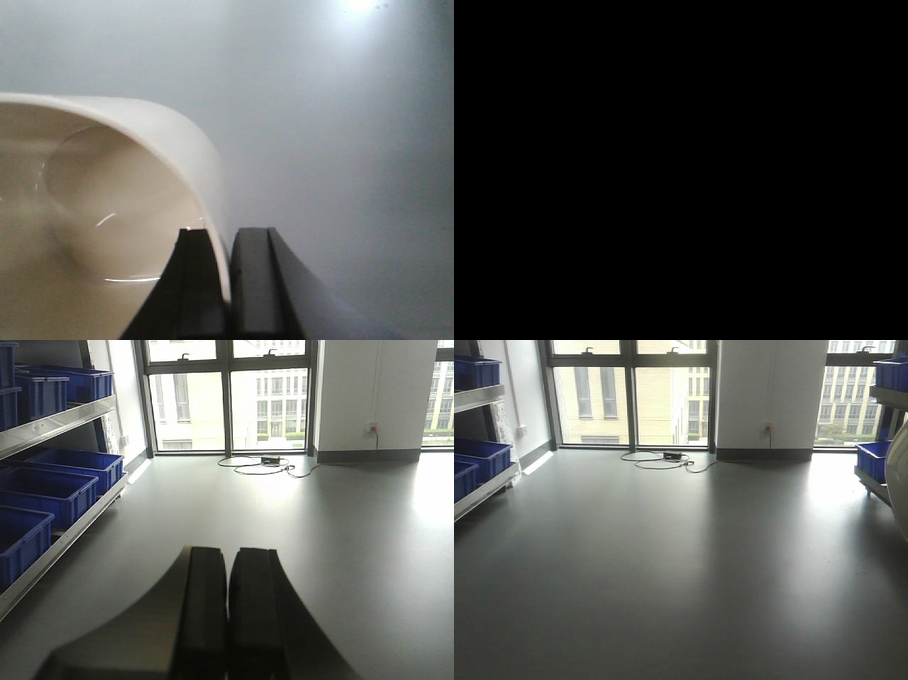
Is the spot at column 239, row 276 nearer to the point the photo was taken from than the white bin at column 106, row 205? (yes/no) yes
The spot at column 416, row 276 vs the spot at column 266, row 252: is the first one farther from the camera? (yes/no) yes
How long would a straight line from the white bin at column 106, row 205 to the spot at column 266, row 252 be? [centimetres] about 10.1 cm
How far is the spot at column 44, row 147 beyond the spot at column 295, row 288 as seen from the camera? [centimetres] about 7.7 cm
